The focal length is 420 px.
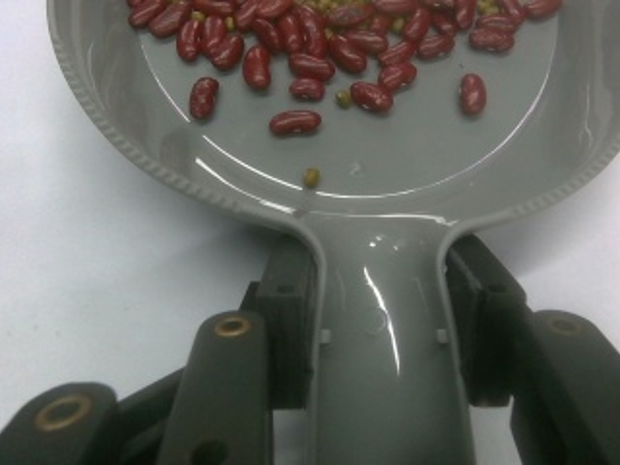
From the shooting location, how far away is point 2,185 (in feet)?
0.437

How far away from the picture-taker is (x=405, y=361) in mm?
82

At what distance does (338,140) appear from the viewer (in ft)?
0.449

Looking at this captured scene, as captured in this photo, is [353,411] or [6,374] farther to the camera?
[6,374]

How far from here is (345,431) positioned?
0.077 meters

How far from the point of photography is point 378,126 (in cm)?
14.2

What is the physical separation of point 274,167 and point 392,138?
0.042 metres

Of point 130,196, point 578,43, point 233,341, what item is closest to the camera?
point 233,341

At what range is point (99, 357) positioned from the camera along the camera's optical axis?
112 mm

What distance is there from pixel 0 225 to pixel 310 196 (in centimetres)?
9.2

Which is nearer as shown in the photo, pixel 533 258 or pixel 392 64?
pixel 533 258

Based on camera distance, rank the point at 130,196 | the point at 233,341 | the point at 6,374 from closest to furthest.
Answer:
the point at 233,341
the point at 6,374
the point at 130,196

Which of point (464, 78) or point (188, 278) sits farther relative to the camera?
point (464, 78)

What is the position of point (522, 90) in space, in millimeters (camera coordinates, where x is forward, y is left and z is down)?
(157, -82, -55)

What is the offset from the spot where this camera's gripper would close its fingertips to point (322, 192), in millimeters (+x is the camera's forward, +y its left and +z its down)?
(13, 13, -18)

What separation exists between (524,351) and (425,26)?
0.135 metres

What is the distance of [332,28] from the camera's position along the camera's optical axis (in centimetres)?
15.5

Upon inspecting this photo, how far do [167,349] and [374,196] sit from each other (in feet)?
0.237

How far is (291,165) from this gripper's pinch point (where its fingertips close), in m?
0.039

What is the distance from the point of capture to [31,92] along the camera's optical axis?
149 mm

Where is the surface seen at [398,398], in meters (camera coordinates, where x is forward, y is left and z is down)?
(0.079, -0.017, 0.032)

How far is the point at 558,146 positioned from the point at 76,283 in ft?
0.498

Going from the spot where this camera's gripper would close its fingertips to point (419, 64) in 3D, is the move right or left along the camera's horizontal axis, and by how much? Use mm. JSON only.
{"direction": "right", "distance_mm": 25}

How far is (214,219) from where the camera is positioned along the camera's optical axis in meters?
0.127

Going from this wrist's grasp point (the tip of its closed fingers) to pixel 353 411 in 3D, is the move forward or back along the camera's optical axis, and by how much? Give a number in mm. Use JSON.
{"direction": "back", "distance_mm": 33}

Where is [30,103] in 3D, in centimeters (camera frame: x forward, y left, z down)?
(14.7, 9.5, -4.4)

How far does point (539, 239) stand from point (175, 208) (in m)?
0.114
